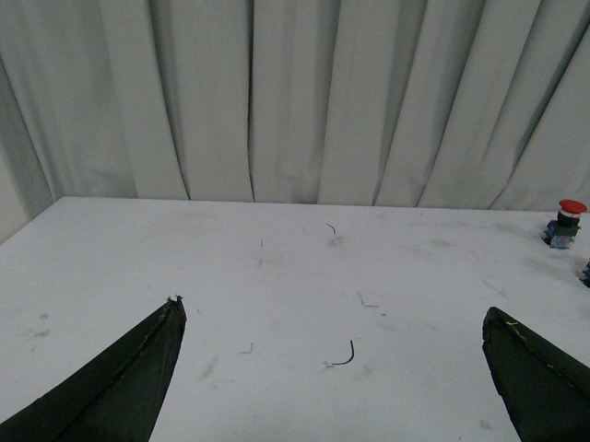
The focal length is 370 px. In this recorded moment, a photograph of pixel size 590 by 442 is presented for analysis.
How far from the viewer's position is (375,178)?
0.66 m

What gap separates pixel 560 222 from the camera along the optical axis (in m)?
0.59

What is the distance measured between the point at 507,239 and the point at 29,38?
2.682 feet

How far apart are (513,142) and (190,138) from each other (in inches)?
21.62

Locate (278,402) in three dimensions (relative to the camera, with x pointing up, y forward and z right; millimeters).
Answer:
(-172, 356, -16)

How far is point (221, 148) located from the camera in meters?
0.63

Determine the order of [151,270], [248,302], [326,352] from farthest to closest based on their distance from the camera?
[151,270]
[248,302]
[326,352]

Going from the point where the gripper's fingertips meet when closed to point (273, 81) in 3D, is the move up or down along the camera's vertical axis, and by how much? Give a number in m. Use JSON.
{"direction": "up", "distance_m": 0.246}

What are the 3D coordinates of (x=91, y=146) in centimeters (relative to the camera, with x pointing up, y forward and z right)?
(14.0, 64.4, -36.0)

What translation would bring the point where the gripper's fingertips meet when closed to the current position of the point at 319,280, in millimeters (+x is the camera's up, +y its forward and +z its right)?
(-55, 419, 25)

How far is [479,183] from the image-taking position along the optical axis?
67.0 centimetres

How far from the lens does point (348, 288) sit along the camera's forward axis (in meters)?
0.51

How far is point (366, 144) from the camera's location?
620 millimetres

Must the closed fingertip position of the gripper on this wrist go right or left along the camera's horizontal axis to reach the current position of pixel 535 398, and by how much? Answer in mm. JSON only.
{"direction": "right", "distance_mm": 44}

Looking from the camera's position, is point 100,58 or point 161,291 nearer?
point 161,291

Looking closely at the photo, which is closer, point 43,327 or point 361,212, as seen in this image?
point 43,327

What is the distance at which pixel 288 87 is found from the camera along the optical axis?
573 mm

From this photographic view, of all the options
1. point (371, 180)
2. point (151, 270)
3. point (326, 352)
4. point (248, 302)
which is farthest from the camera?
point (371, 180)

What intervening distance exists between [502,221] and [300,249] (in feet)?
1.28

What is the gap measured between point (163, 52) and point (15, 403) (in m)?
0.48

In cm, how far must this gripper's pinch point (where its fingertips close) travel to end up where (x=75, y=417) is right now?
6.2

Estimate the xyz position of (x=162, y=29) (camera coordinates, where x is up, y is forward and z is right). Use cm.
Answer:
(28.9, 53.6, -19.5)

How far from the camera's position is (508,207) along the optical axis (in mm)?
709

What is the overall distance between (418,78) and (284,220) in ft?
1.03

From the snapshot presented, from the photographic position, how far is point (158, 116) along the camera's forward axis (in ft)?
1.94

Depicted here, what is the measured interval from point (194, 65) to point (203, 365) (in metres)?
0.42

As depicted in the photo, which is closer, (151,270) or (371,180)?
(151,270)
